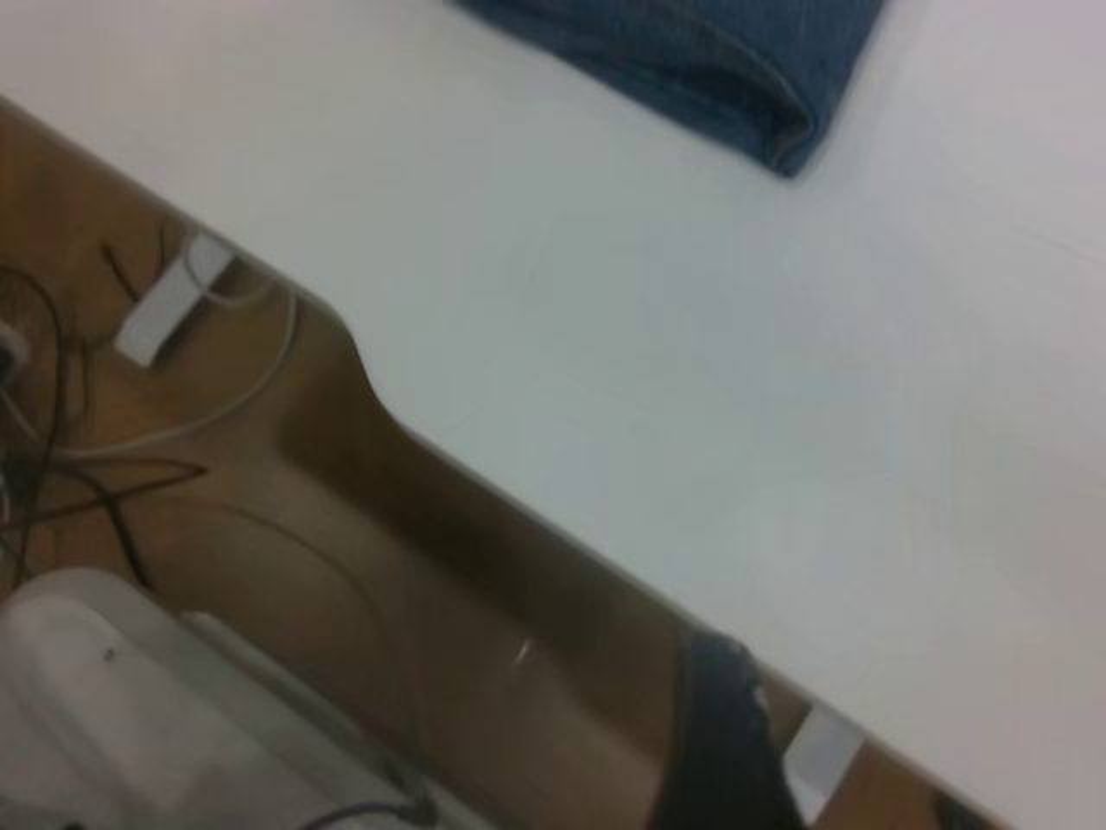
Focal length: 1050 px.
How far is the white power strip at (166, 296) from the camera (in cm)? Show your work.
True size ≈ 7.2 cm
Opposite edges: (152, 285), (191, 314)
Apparent size = √((191 - 152)² + (314 - 285)²) = 49 px
Depth = focal length × true size / apparent size = 1050 × 7.2 / 49 = 154.3 cm
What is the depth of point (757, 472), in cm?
38.8
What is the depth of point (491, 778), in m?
1.27
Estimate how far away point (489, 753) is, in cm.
127.6
